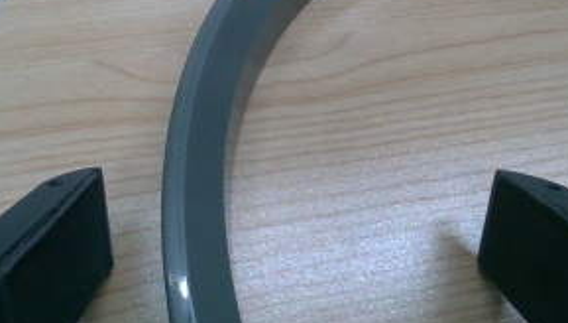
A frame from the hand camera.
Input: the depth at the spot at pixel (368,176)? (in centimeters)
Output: 11.2 cm
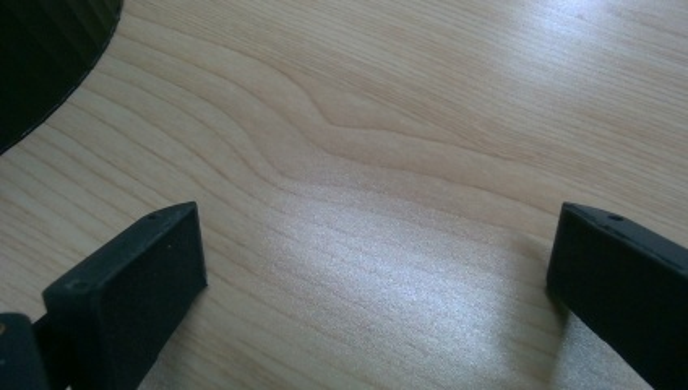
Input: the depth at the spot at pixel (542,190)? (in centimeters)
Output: 11.6 cm
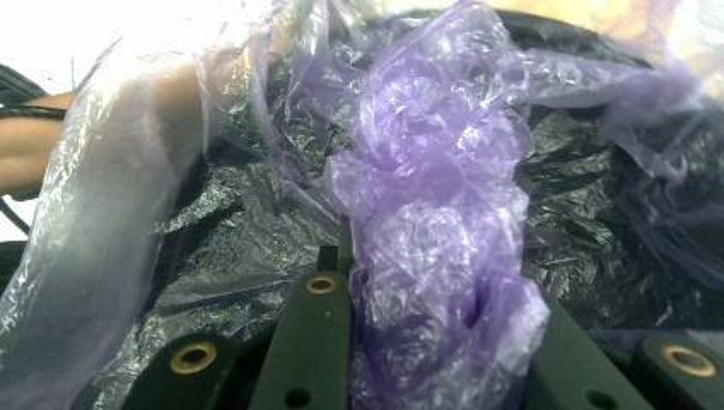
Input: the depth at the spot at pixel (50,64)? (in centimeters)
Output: 132.4 cm
